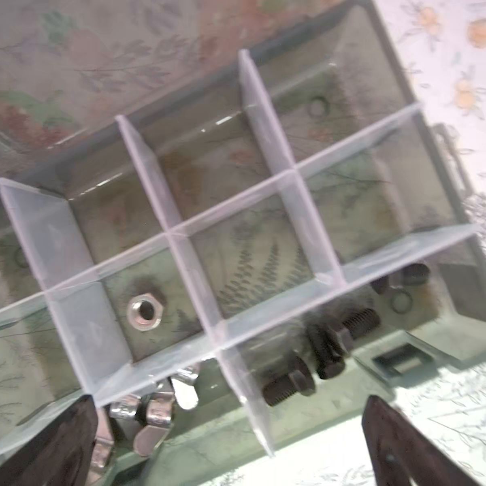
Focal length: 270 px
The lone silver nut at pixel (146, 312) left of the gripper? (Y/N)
Y
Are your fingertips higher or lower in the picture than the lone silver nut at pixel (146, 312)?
lower
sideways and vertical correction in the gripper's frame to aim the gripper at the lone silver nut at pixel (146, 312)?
6.4 cm left / 3.8 cm down
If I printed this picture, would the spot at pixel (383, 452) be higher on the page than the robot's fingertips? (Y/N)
N
